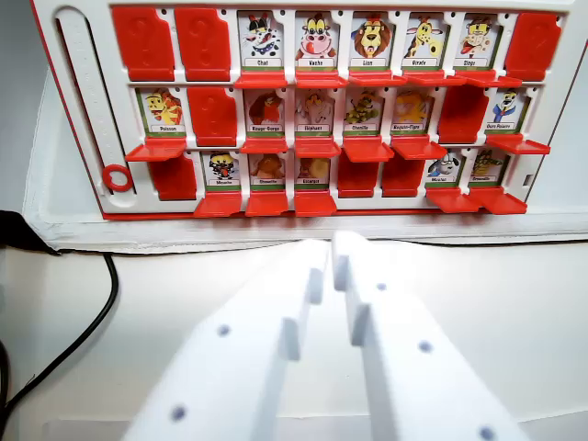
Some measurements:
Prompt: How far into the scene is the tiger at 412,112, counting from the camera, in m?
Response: Looks like 0.211 m.

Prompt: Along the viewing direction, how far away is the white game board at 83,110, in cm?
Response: The camera is 19.6 cm from the white game board at 83,110.

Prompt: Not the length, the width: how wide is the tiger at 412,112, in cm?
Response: roughly 2.1 cm

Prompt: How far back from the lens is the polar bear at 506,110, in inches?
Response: 8.5 in or so.

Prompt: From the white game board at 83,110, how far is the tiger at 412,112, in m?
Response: About 0.208 m apart.

